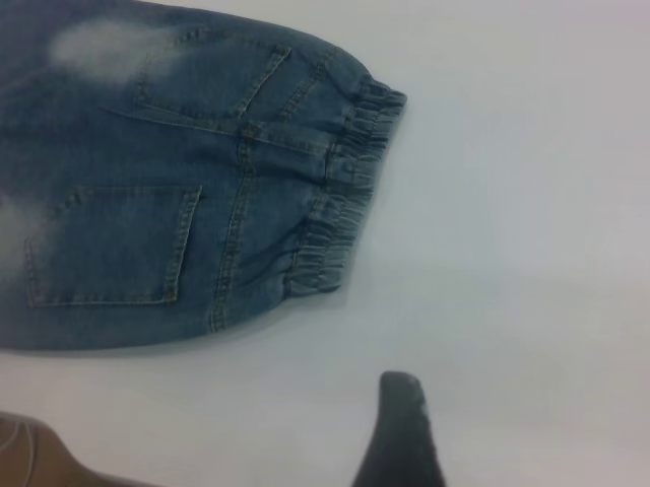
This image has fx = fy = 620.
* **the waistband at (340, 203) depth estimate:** 0.501m
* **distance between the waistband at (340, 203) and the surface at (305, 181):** 0.038m
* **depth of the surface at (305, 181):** 0.515m
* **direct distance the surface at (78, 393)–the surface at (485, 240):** 0.321m
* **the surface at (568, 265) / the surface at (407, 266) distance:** 0.118m
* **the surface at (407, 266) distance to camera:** 0.476m
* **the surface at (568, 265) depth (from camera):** 0.464m
